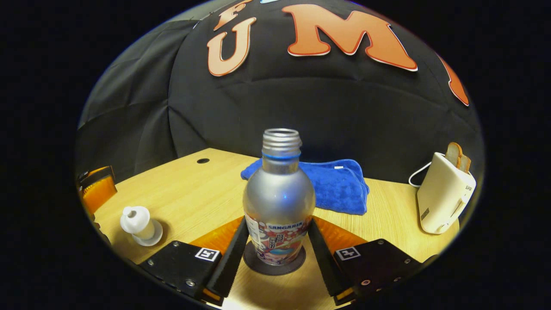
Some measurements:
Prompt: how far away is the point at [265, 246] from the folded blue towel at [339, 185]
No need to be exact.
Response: 271 millimetres

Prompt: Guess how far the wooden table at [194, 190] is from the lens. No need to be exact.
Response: 317 millimetres

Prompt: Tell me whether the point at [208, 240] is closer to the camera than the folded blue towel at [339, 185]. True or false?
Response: true

